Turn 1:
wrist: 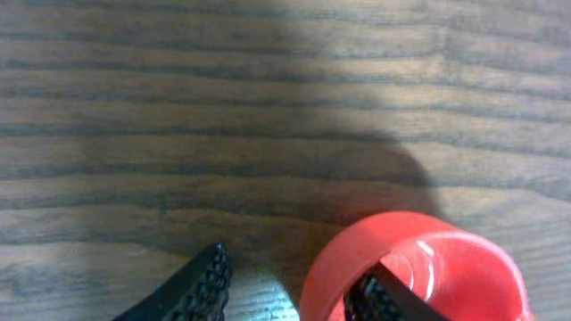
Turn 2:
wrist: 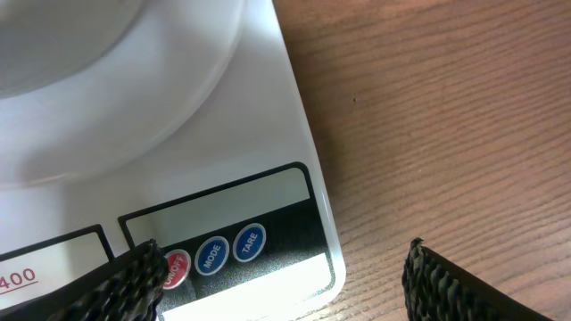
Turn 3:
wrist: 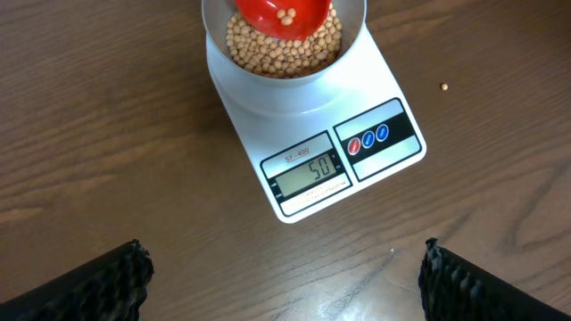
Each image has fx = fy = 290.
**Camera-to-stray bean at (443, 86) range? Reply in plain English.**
The camera is separated from the stray bean at (443, 86) by 28.8 cm.

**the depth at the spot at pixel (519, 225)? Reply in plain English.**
The depth of the spot at pixel (519, 225) is 27.1 cm.

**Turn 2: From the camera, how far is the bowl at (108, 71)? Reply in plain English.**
From the lens, the bowl at (108, 71) is about 8.0 cm away.

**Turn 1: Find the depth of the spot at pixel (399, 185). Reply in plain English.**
The spot at pixel (399, 185) has a depth from the camera of 10.9 cm.

